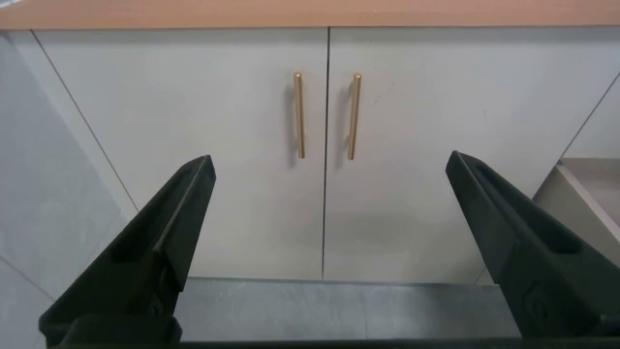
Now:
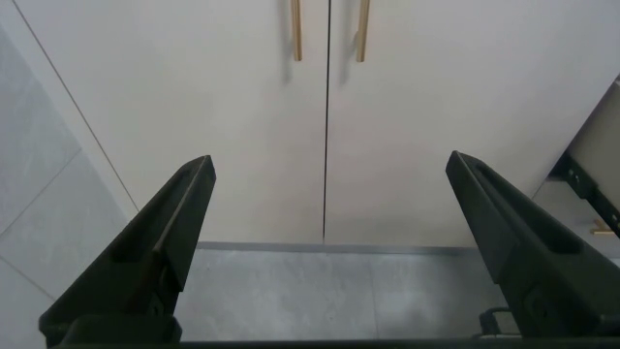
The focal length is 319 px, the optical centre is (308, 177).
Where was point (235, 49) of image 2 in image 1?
[251, 145]
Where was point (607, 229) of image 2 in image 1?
hidden
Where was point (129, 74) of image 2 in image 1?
[164, 159]
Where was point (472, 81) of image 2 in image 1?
[442, 166]
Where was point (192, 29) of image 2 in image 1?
[217, 131]
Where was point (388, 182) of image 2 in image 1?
[377, 235]
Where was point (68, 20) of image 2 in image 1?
[119, 124]
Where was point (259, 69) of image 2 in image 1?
[269, 158]
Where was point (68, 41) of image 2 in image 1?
[117, 137]
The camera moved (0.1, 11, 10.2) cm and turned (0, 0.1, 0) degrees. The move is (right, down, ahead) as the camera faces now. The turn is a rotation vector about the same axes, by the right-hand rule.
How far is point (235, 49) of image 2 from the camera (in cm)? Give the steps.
Match in image 1: (251, 145)
Lens distortion: small
Without the rotation = (251, 145) rotated by (0, -0.1, 0) degrees = (250, 145)
Shift in y = 145 − 49 = 96 px
Pixels from centre = 145 − 177 = -32 px
Depth = (focal length × move down − pixels from centre × move ahead) / shift = (319 × 11 − (-32) × 10.2) / 96 = (3509 − (-326.4)) / 96 = 3835.4 / 96 = 40.0 cm
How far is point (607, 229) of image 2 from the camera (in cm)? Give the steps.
Match in image 1: hidden, so can't triangulate
Estimated depth ≈ 64.0 cm
